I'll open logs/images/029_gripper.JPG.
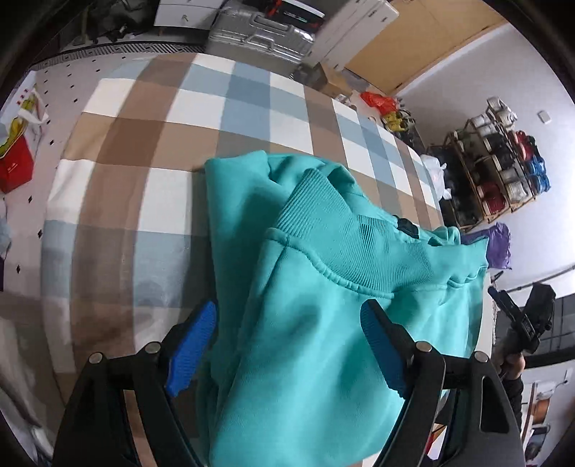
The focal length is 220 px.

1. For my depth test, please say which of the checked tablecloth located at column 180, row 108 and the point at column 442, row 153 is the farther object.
The point at column 442, row 153
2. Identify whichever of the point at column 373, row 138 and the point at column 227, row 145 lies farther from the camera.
The point at column 373, row 138
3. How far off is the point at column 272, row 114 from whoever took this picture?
~21.6 cm
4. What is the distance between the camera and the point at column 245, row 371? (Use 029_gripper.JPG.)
~9.8 cm
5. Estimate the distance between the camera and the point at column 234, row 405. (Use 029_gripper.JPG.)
~8.6 cm
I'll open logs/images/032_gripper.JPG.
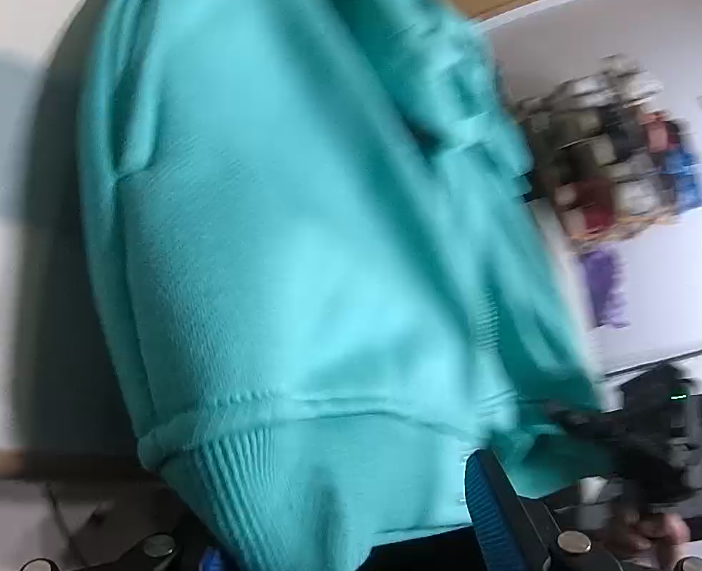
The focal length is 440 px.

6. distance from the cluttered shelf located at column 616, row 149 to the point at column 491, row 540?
~157.1 cm
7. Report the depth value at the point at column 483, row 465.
~10.0 cm
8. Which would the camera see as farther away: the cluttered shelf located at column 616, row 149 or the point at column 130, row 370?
The cluttered shelf located at column 616, row 149
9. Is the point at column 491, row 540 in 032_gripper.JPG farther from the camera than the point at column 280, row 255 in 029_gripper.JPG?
No
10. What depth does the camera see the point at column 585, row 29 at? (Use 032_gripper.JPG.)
~155.4 cm
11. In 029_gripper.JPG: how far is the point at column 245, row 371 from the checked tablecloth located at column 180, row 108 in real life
~21.7 cm
